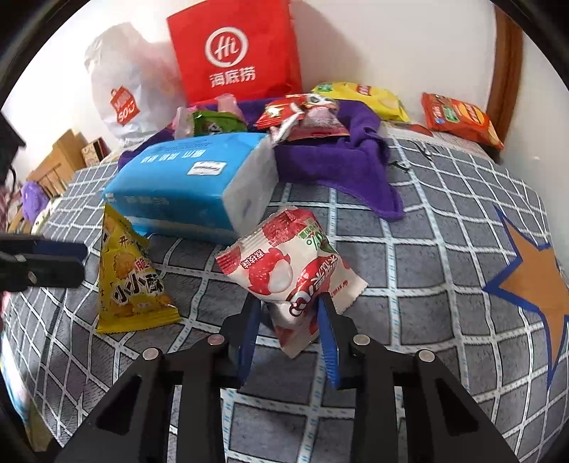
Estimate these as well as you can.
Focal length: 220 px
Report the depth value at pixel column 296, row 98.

The camera is separated from pixel column 296, row 98 by 23.7cm.

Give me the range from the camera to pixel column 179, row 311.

Pixel column 179, row 311 has a depth from the camera of 13.0cm.

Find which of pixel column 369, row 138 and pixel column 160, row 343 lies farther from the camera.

Given pixel column 369, row 138 and pixel column 160, row 343, the farther one from the lens is pixel column 369, row 138.

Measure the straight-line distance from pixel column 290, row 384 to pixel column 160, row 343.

Pixel column 290, row 384 and pixel column 160, row 343 sit about 8.5cm from each other.

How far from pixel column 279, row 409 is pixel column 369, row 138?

Taking depth into account, pixel column 369, row 138 and pixel column 279, row 409 are 22.3cm apart.

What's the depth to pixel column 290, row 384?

Pixel column 290, row 384 appears at a camera distance of 9.4cm.

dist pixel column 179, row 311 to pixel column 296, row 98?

The straight-line distance between pixel column 179, row 311 and pixel column 296, row 98 is 26.7cm.

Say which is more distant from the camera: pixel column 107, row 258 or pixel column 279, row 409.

Seen from the camera, of pixel column 107, row 258 and pixel column 279, row 409 the further one is pixel column 107, row 258.

